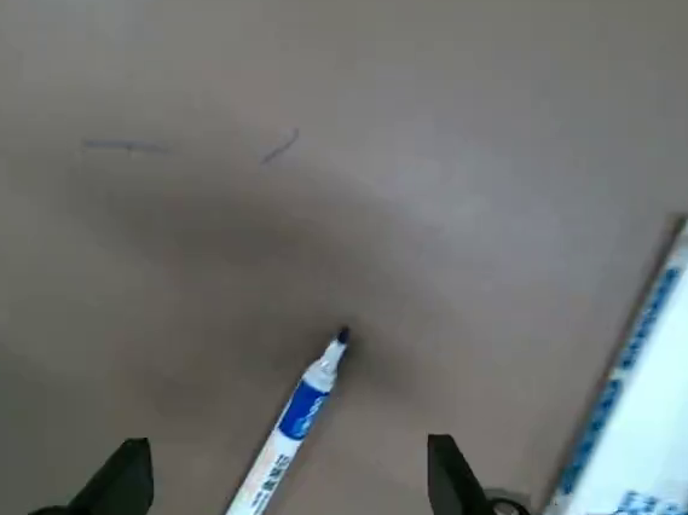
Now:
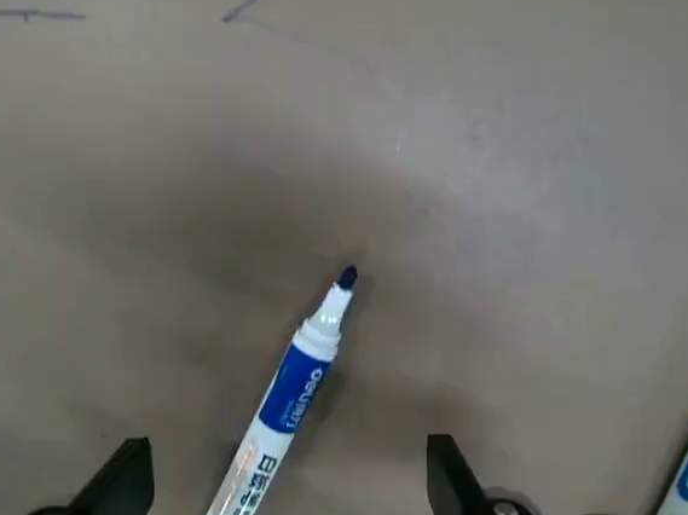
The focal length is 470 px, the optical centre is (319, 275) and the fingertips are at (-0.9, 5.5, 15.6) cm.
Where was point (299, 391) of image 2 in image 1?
[306, 412]
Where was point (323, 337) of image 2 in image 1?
[324, 375]
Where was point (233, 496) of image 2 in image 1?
[256, 483]
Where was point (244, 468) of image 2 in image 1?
[265, 463]
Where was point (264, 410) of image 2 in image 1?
[281, 423]
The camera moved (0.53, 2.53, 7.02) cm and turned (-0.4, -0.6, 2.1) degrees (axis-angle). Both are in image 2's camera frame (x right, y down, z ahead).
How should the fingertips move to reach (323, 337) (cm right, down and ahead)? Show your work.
Match in image 1: (324, 375)
Lens distortion: small
With the camera's turn undone = (324, 375) rotated by (0.4, 0.6, -2.1) degrees = (333, 371)
Parallax in y = 371 - 337 = 34 px
Pixels from centre = 371 - 275 = 96 px
Depth = (focal length · move down - pixels from centre · move ahead) / parallax = (470 · 2.53 - 96 · 7.02) / 34 = (1189.1 - 673.92) / 34 = 515.18 / 34 = 15.2 cm
Right of the camera = (x - centre x) · depth / focal length = (323 - 319) · 15.2 / 470 = 0.1 cm
Down from the camera = (y - centre y) · depth / focal length = (337 - 275) · 15.2 / 470 = 2.0 cm
Offset = (right, down, depth) - fingertips = (0.1, 2.0, 15.2) - (-0.9, 5.5, 15.6) = (1.0, -3.5, -0.4) cm
Would the fingertips close on that exact spot? no
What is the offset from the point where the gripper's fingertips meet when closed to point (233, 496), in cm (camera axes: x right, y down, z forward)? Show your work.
Match in image 1: (256, 483)
Lens distortion: small
With the camera's turn undone = (256, 483) rotated by (0.4, 0.6, -2.1) degrees = (269, 481)
Parallax in x = 269 - 233 = 36 px
Pixels from centre = 269 - 319 = -50 px
Depth = (focal length · move right - pixels from centre · move ahead) / parallax = (470 · 0.53 - (-50) · 7.02) / 36 = (249.1 - (-351)) / 36 = 600.1 / 36 = 16.7 cm
Right of the camera = (x - centre x) · depth / focal length = (233 - 319) · 16.7 / 470 = -3.1 cm
Down from the camera = (y - centre y) · depth / focal length = (496 - 275) · 16.7 / 470 = 7.9 cm
Offset = (right, down, depth) - fingertips = (-3.1, 7.9, 16.7) - (-0.9, 5.5, 15.6) = (-2.2, 2.4, 1.1) cm
Would the fingertips close on that exact spot? no
